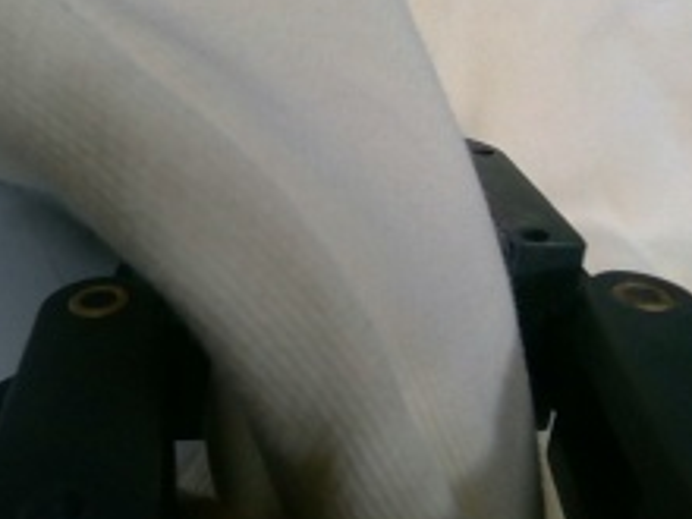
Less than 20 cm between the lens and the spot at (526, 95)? yes
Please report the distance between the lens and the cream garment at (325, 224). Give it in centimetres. approx. 7 cm
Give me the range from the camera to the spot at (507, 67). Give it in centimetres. approx. 14 cm
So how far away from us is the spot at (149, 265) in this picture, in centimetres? approx. 7 cm
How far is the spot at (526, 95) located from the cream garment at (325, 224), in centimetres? approx. 9 cm
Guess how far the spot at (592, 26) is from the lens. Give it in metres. approx. 0.16 m
